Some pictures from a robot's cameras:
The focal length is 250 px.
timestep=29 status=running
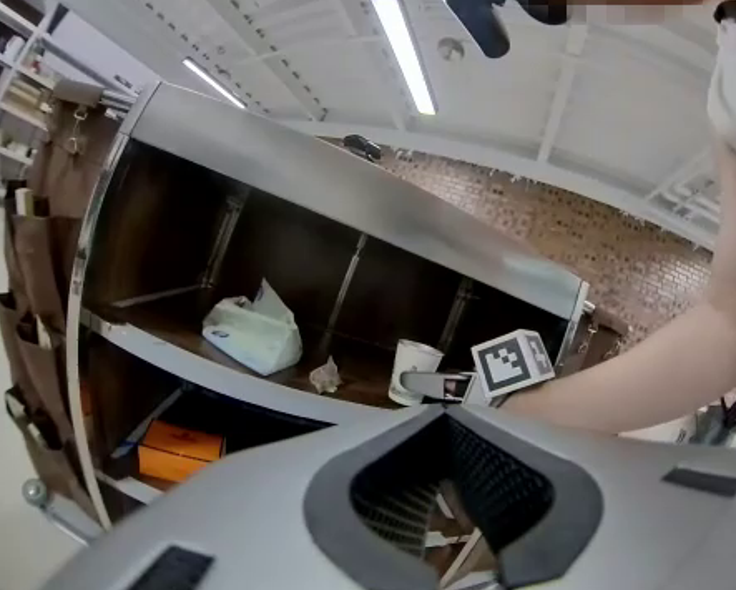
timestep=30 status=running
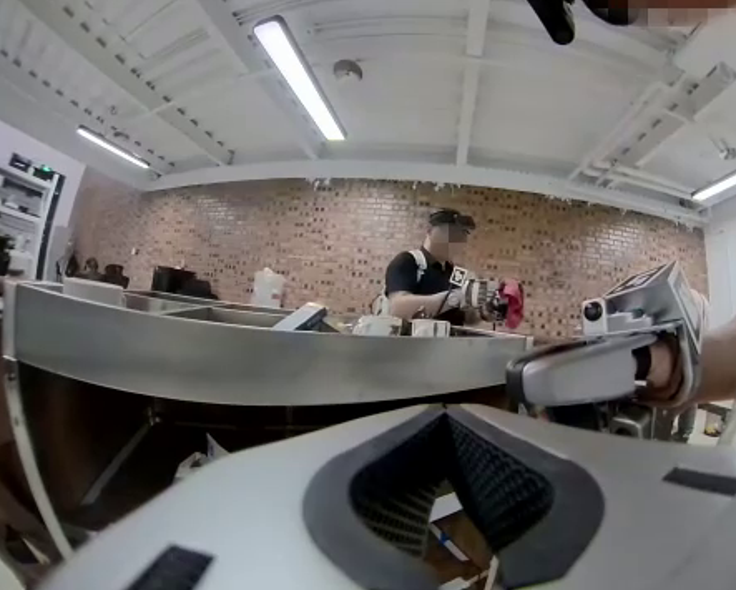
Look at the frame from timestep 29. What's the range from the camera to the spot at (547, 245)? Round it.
Around 1.8m
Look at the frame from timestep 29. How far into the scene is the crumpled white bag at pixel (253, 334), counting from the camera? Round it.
Around 0.4m
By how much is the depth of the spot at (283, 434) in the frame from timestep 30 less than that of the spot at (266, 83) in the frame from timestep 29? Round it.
1.9m
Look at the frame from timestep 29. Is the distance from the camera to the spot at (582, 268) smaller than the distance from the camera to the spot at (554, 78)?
No
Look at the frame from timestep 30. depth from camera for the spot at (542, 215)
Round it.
Around 1.9m
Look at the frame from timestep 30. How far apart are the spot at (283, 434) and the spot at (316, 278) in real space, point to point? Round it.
Around 1.9m
